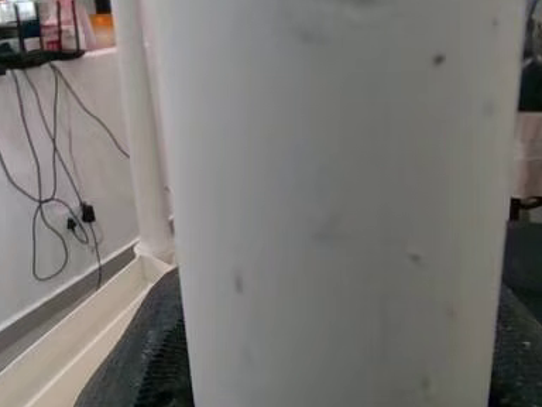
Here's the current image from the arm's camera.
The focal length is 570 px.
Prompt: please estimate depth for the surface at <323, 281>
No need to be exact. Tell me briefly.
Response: 0.06 m.

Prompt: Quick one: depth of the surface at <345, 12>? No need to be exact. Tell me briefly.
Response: It's about 0.05 m away.

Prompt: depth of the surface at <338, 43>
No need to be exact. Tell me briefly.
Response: The depth is 0.05 m.

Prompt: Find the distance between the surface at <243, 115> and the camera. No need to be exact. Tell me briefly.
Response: That's 0.06 m.

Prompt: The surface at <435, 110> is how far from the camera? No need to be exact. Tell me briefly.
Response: 0.05 m.

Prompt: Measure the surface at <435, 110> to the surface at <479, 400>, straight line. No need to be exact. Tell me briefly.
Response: The distance is about 0.03 m.

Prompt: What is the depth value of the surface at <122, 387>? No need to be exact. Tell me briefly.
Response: Estimated at 0.06 m.

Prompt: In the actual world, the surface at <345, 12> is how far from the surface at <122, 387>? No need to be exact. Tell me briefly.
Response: About 0.05 m apart.

